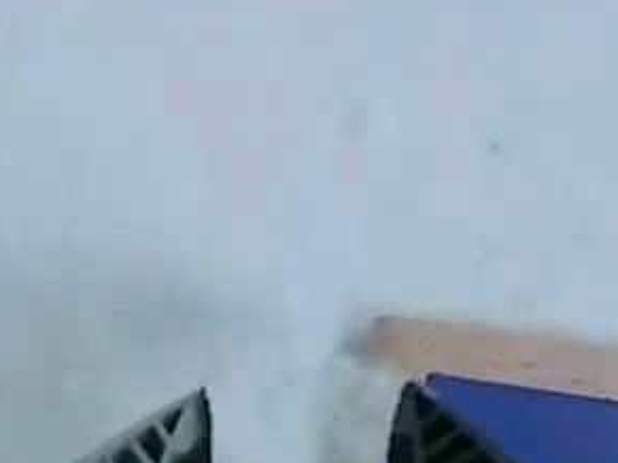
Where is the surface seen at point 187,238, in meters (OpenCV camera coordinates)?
(-0.021, 0.001, 0.169)

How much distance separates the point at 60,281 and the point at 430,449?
0.246ft

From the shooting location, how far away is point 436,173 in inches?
6.96

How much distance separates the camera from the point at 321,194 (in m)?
0.17

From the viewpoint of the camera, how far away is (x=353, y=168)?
17.5cm

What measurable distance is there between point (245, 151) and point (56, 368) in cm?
5.0

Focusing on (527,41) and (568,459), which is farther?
(527,41)

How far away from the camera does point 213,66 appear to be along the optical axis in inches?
6.91

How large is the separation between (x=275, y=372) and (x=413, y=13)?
7.1 centimetres

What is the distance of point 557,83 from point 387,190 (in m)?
0.04

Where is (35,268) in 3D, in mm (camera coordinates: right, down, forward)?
(-48, 6, 165)

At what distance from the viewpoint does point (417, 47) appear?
18.1cm

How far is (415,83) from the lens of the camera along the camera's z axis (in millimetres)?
180

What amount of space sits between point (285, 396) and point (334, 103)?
5.4cm

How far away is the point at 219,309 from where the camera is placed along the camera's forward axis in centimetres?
16.7

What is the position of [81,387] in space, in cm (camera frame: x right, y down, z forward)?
(-3.9, 2.7, 16.2)

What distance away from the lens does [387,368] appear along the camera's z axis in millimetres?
167

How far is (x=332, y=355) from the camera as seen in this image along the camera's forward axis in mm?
168

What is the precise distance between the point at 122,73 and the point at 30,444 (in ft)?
0.22
